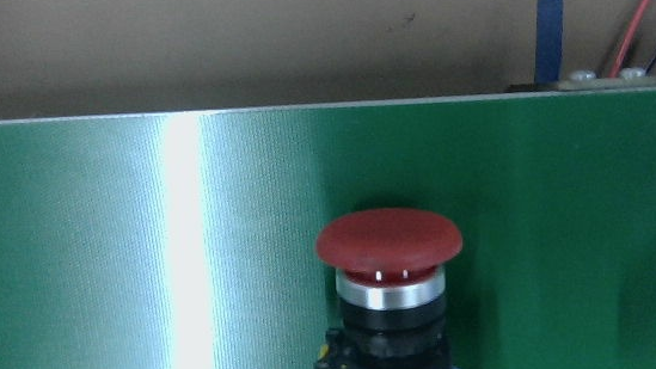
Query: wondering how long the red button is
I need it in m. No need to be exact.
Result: 0.04
